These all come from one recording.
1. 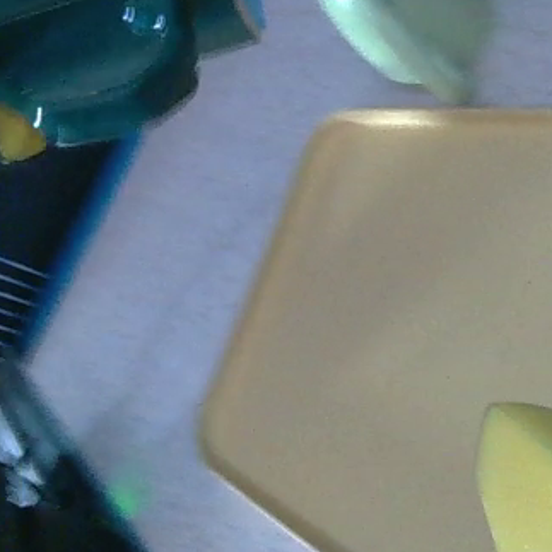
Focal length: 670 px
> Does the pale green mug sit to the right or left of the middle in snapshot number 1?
Right.
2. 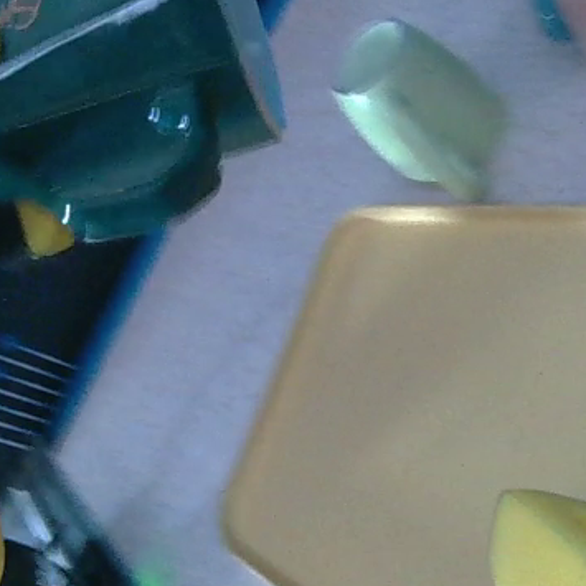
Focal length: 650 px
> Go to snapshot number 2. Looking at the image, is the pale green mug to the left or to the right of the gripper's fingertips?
Right.
